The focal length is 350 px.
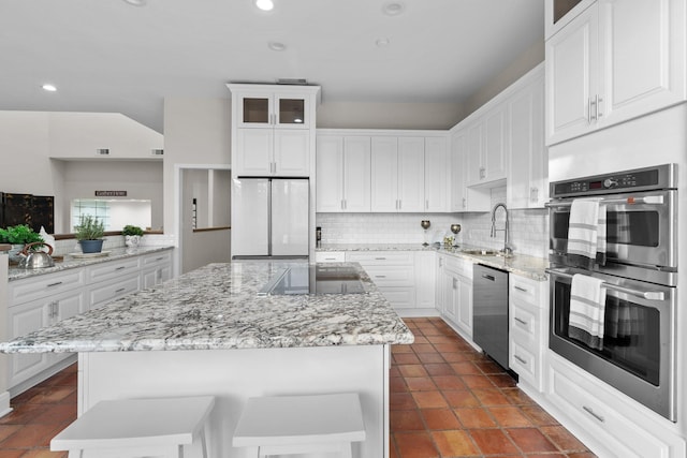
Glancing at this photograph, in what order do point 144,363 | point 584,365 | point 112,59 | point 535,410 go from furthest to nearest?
point 112,59
point 535,410
point 584,365
point 144,363

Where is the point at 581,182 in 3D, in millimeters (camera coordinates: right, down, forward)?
(1266, -246, 1854)

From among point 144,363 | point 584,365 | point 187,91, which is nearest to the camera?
point 144,363

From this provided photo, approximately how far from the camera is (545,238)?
3.03 metres

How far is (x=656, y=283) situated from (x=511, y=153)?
1.81 m

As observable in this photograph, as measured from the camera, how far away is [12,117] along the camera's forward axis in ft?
24.3

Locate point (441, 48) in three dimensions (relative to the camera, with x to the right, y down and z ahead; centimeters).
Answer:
(92, -169, 327)

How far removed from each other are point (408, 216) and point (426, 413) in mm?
2943

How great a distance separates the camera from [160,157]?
791cm

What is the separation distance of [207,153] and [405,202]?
8.68 ft

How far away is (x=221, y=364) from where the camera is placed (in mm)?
1186

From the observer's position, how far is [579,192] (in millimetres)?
1864

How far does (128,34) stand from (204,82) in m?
1.03

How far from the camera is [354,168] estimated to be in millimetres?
4406

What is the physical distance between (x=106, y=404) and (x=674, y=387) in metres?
2.03

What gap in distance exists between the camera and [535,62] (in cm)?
321

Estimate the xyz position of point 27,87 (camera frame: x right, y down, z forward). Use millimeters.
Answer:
(-3793, -1700, 4180)

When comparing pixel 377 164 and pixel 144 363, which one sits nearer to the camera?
pixel 144 363

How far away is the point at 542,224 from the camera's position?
308 cm

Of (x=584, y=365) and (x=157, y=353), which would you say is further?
(x=584, y=365)

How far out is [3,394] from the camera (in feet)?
7.21

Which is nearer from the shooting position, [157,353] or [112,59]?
[157,353]

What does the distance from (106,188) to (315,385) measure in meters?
9.50
